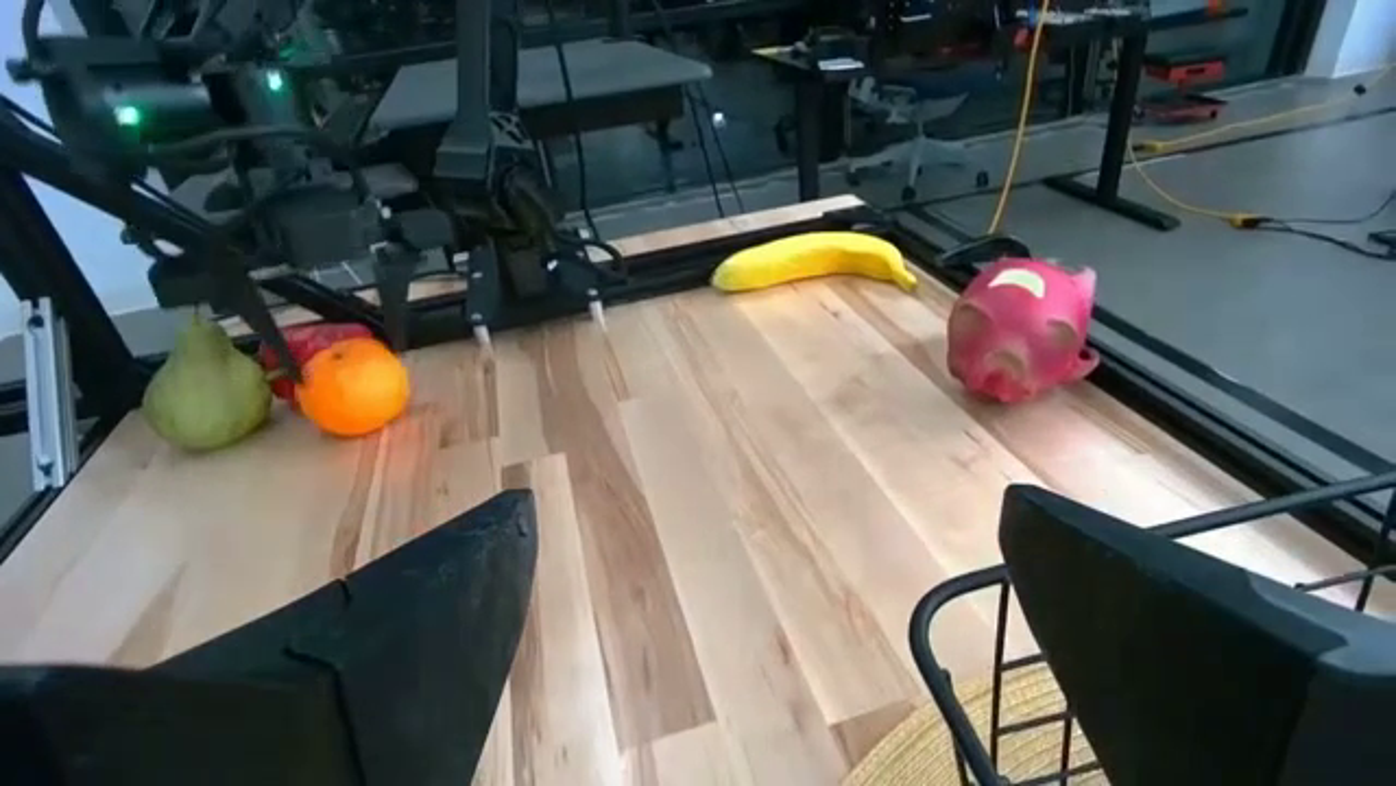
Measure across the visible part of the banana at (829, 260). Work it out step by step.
Real size ≈ 16.7 cm
Opposite edges: (722, 262), (903, 260)
Size in pixels = √((903 − 722)² + (262 − 260)²) = 181 px
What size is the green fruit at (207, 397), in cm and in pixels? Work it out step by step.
Real size ≈ 8.0 cm
Opposite edges: (173, 444), (241, 353)
Size in pixels = √((241 − 173)² + (444 − 353)²) = 114 px
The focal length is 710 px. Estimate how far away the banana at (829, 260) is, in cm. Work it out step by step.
Depth = focal length × real size / size in pixels = 710 × 16.7 / 181 = 65.5 cm
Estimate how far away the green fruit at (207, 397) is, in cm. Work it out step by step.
Depth = focal length × real size / size in pixels = 710 × 8.0 / 114 = 49.8 cm
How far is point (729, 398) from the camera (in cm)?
52.0
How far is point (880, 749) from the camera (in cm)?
28.6
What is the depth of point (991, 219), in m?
3.053
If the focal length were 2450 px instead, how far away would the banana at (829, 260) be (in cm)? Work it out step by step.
Depth = focal length × real size / size in pixels = 2450 × 16.7 / 181 = 226.0 cm
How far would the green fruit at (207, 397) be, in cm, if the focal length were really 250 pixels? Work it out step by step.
Depth = focal length × real size / size in pixels = 250 × 8.0 / 114 = 17.5 cm
